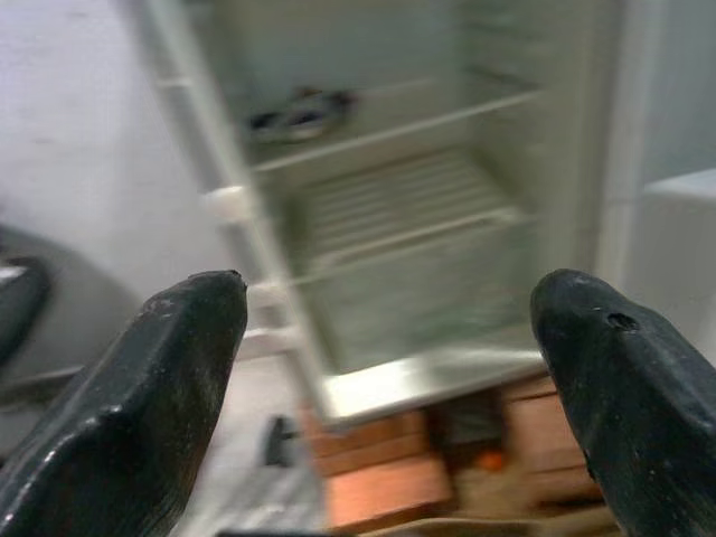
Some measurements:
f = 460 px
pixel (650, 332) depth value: 69 mm
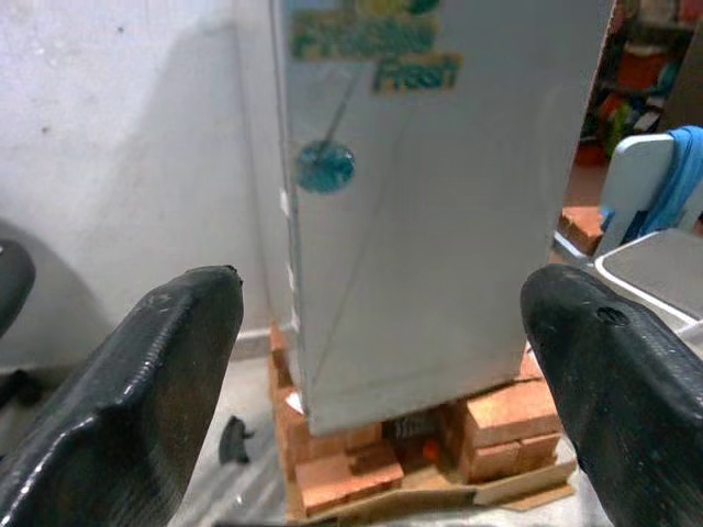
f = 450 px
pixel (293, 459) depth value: 886 mm
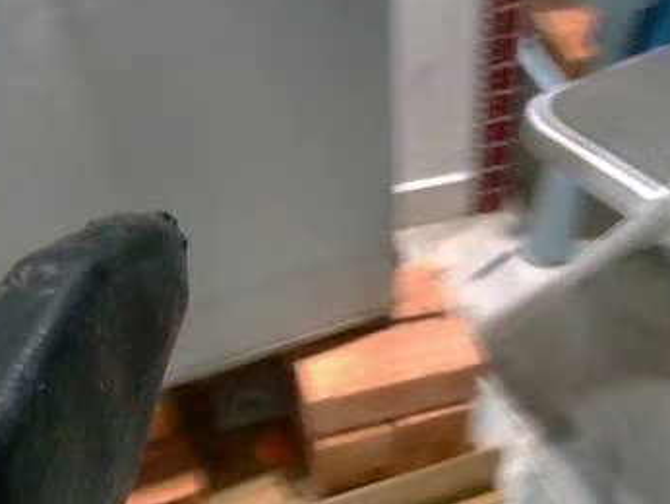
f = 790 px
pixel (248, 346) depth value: 857 mm
